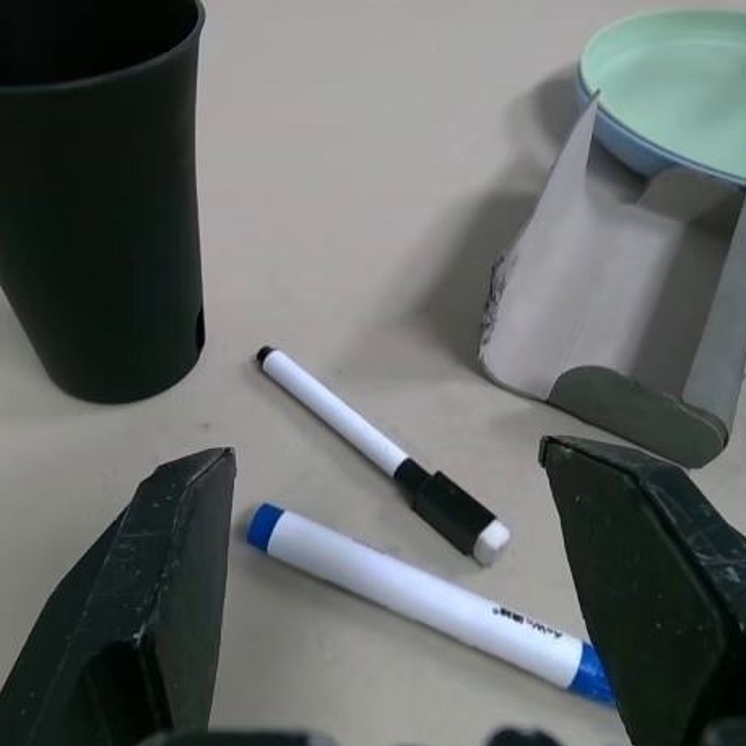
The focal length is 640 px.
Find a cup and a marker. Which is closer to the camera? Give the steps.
Cup: pixel (49, 109), depth ~ 12.8 cm
Marker: pixel (481, 624), depth ~ 15.7 cm
Comparison: 12.8 < 15.7
Closer to the camera: cup
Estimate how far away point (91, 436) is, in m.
0.196
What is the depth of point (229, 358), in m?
0.220
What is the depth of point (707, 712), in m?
0.064
